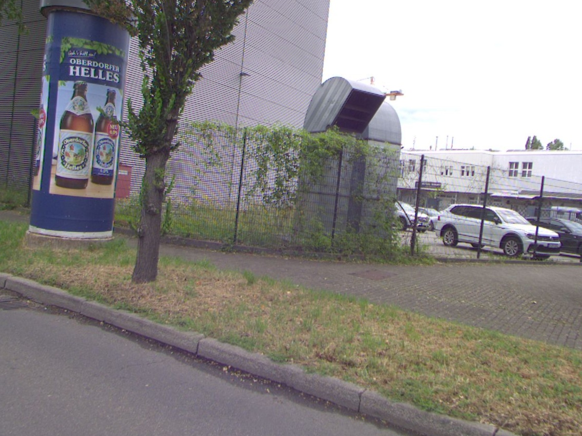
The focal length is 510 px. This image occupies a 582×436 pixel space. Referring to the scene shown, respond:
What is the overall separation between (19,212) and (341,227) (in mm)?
9331

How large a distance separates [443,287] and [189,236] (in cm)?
568

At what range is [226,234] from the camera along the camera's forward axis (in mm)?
12194

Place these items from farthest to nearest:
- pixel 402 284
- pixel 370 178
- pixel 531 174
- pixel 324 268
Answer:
pixel 531 174 > pixel 370 178 > pixel 324 268 > pixel 402 284

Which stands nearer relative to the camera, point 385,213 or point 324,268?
point 324,268

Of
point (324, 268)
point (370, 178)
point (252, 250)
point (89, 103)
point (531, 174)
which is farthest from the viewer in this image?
point (531, 174)

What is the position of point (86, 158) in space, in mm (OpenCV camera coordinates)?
(-3419, -967, 8703)

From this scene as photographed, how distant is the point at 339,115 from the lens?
1262 cm

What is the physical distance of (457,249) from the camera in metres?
18.5

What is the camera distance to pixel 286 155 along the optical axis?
1152 cm

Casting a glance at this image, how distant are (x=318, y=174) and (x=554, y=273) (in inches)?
295

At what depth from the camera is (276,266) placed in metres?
10.2

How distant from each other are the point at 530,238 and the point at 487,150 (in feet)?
220

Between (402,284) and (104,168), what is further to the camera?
(402,284)

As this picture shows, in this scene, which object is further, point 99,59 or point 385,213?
point 385,213

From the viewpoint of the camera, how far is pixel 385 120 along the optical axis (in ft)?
45.7

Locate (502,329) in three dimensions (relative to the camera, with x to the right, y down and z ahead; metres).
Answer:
(2.81, 1.44, 6.74)

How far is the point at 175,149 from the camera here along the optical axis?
6626mm

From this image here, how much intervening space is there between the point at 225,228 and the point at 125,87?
4637mm

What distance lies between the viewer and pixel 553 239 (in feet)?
52.6

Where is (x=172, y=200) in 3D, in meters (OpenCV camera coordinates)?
(-1.56, -0.22, 6.84)

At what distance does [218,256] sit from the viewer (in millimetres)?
10848

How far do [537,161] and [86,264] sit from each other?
2903 inches
